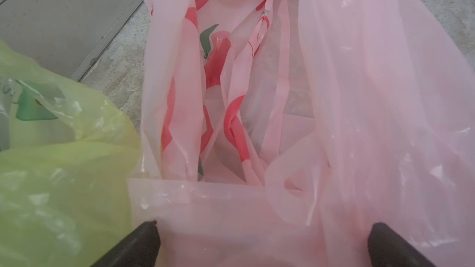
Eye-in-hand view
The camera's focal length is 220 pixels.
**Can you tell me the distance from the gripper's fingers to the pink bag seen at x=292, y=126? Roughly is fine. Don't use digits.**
eighty-three millimetres

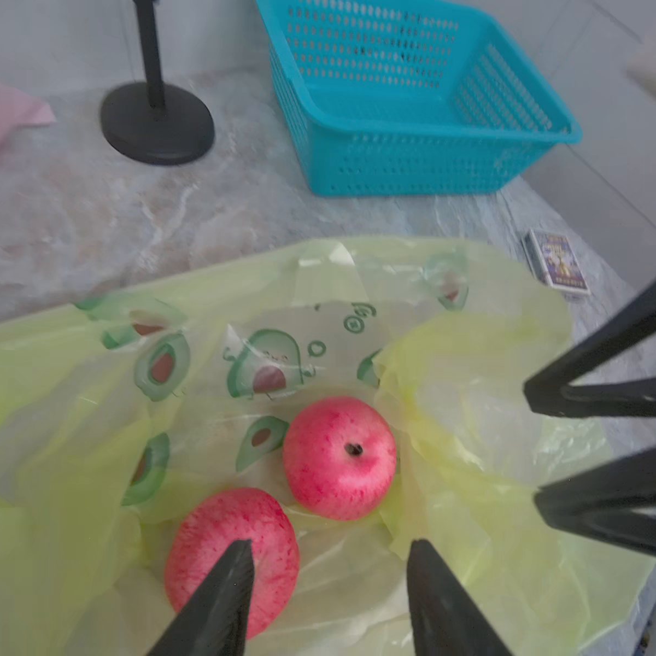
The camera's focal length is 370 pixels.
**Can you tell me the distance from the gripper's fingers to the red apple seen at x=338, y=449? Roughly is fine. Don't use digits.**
one hundred twenty-two millimetres

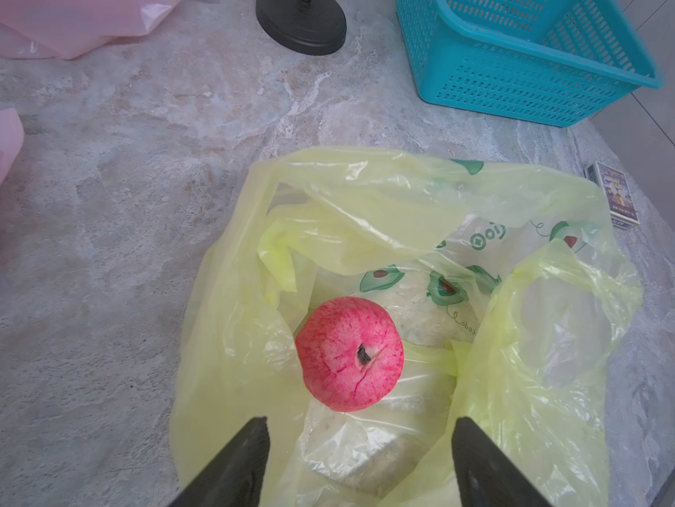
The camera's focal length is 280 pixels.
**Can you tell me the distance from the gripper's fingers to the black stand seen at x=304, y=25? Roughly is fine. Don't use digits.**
four hundred six millimetres

